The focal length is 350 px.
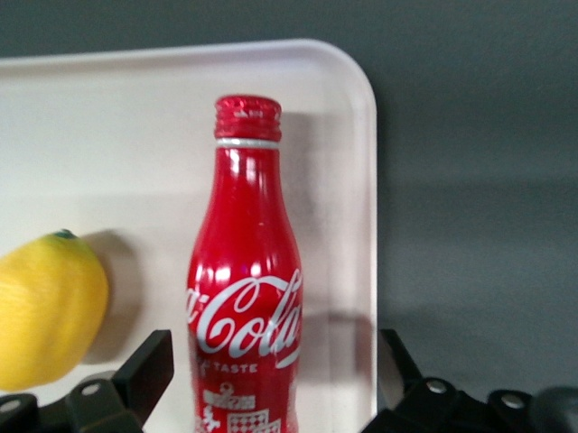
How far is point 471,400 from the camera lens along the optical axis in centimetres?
9.7

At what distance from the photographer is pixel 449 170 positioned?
0.577 ft

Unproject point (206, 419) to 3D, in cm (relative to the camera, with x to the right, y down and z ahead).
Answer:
(-3.6, 8.4, 14.3)

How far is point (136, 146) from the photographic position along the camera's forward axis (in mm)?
184

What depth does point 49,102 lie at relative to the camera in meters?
0.185

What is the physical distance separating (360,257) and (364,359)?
5.6cm

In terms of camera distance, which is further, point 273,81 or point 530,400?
point 273,81

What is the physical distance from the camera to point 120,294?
195 mm

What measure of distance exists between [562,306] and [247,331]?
16.5 centimetres

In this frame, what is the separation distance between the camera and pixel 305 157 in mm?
179

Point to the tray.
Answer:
[135,135]

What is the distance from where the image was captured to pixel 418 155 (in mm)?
176

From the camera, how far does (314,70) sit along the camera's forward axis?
0.173 meters

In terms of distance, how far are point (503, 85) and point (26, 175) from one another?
25.5cm

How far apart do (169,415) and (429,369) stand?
0.495 ft

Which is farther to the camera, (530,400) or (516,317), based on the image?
(516,317)

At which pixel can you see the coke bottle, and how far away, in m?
[246, 298], 0.132 m

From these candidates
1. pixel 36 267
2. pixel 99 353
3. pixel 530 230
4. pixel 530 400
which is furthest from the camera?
pixel 99 353

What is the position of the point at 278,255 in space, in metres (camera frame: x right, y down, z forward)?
(-0.006, 0.015, 0.137)
